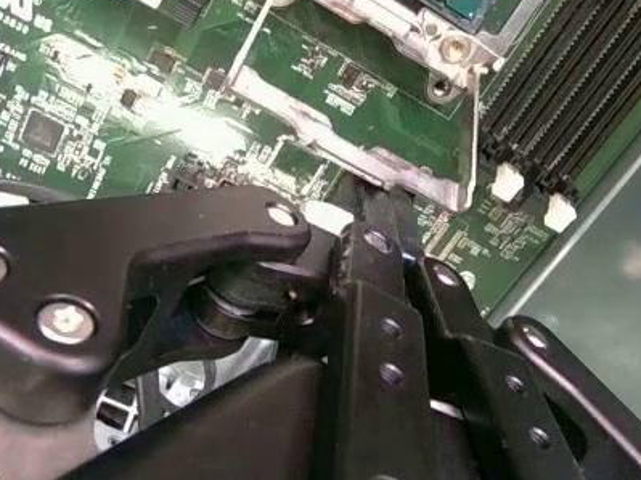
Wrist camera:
does point (140, 291) sit further than 4 centimetres away from the lens
Reply YES or NO.
YES
does point (135, 61) sit further than 10 centimetres away from the lens
Reply YES or NO.
YES
does point (34, 392) sit further than 16 centimetres away from the lens
Reply YES or NO.
NO
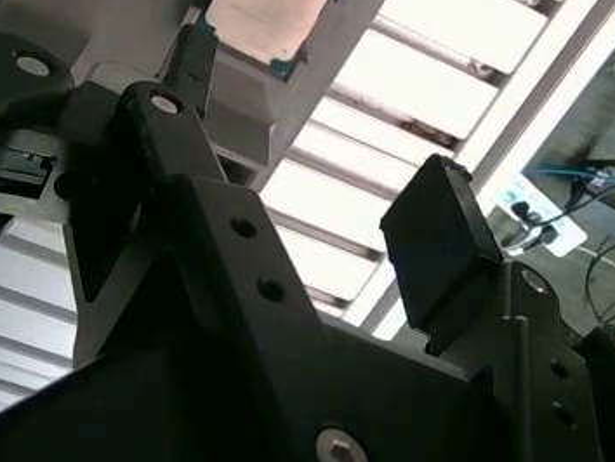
does point (591, 30) sit further than 44 centimetres away from the lens
Reply YES or NO.
NO
does point (9, 70) sit further than 20 centimetres away from the lens
Reply YES or NO.
NO
does point (449, 353) sit further than 20 centimetres away from the lens
Reply YES or NO.
NO
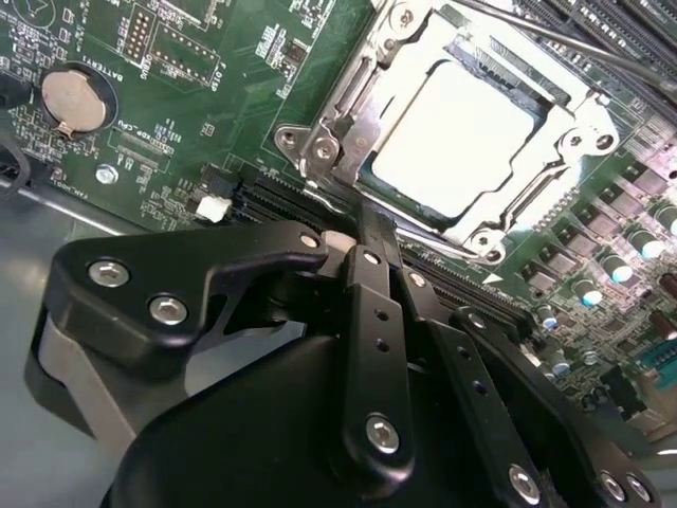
does point (234, 234) sit further than 6.7 centimetres away from the lens
Reply YES or NO.
YES
does point (331, 367) sit further than 6 centimetres away from the lens
Reply YES or NO.
YES
does point (296, 51) sit further than 9 centimetres away from the lens
Reply YES or NO.
YES
